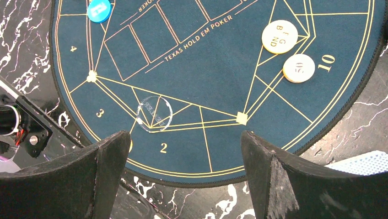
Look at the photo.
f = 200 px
At what distance from the camera does the blue-patterned card at (x=361, y=161) appear? Give it in mm. Return JSON.
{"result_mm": 270}
Determine the left-right offset of the cream blind button at (x=279, y=36) from the fingertips. Give it in mm. Return JSON. Use signs: + is right.
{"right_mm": 138}
Hey, is the blue disc at (x=99, y=9) within 850 millimetres of your fingertips right now? Return JSON.
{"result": true}
L/R offset to the blue-patterned card at (x=361, y=161) from the tips? Give it in mm. Return JSON. Count right as positive.
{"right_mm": 239}
